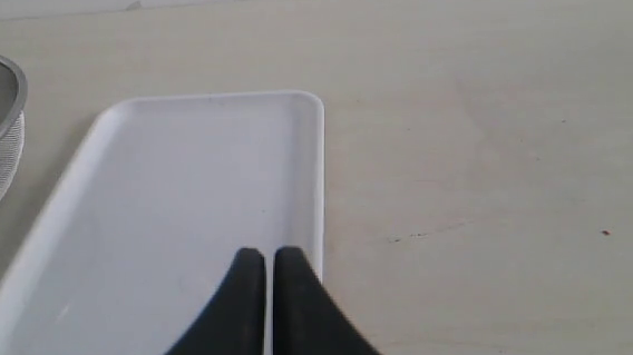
**Tell me which way, left or right, the TCP should go for the tray seen at 175,217. Tell me briefly.**
Left, that's it.

**How far ahead of the fingertips is the tray seen at 175,217, measured along the gripper's pointing direction? Tell me briefly.**
22.6 cm or so.

